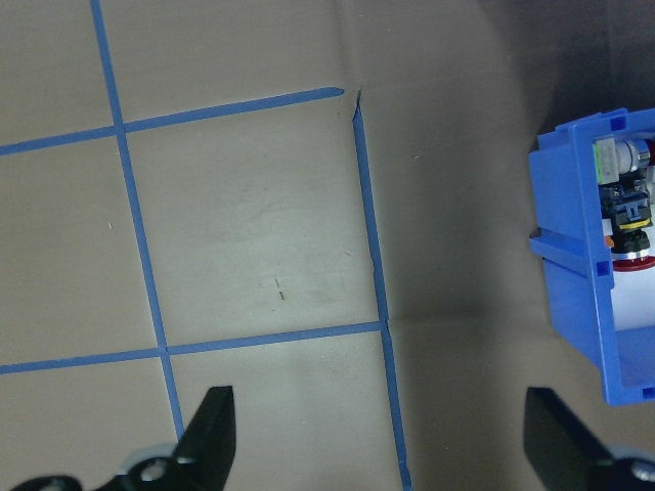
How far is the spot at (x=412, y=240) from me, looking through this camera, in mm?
474

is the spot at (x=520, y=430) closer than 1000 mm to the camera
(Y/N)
Y.

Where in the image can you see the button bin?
(x=578, y=308)

